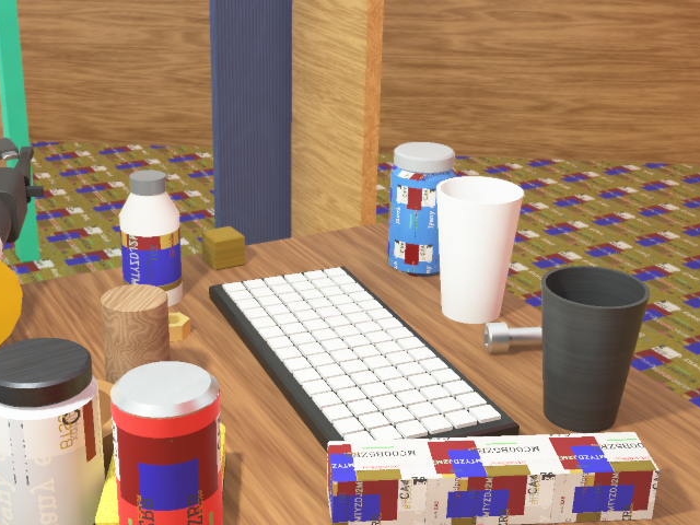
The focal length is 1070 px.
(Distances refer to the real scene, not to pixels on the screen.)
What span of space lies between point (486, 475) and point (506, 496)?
0.066 feet

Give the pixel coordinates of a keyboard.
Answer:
[353,361]

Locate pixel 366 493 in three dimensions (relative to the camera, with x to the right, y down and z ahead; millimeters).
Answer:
(10, 136, 628)

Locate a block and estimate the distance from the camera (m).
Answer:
[223, 247], 0.995 m

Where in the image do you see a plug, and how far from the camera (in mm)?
(4, 149), 963 mm

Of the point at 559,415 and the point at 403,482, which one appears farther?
the point at 559,415

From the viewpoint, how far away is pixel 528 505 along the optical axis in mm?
642

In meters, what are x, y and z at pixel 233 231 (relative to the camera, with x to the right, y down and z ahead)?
(-0.110, -0.030, 1.012)

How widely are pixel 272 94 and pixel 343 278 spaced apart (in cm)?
177.7

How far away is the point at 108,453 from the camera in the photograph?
2.266 ft

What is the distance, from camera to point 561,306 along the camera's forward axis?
71.2 centimetres

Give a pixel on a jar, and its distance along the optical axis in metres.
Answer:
(43, 433), 0.587 metres

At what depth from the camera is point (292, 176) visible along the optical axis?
8.944 ft

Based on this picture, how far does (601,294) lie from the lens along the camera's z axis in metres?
0.767

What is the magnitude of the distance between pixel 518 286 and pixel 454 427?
2236 millimetres

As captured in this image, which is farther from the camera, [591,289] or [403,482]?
[591,289]

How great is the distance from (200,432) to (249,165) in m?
2.214

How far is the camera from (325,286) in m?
0.932

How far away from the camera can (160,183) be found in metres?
0.892

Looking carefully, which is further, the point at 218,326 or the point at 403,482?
the point at 218,326

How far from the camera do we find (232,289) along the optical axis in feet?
3.020
